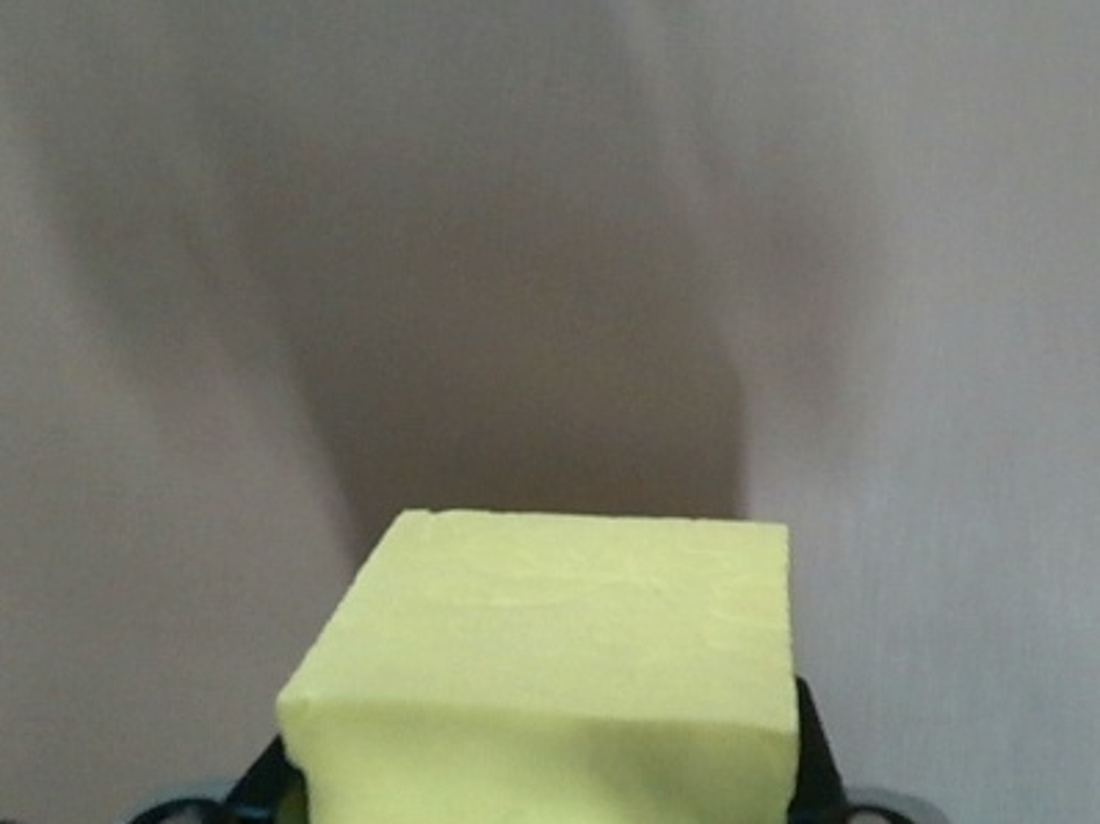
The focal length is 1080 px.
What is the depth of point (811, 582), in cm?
20.0
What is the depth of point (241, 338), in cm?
19.8
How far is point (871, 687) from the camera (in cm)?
20.5
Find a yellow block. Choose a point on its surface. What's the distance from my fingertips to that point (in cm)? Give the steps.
Where the fingertips would meet: pixel (563, 762), depth: about 16.4 cm
Yellow block: pixel (540, 725), depth: about 11.9 cm
Forward = object depth - fingertip depth = 11.9 - 16.4 = -4.5 cm
Right of the fingertips: about 0.0 cm
Down from the fingertips: about -2.1 cm
Total distance = sqrt(forward^2 + right^2 + down^2) = sqrt((-4.5)^2 + 0.0^2 + (-2.1)^2) = 5.0 cm
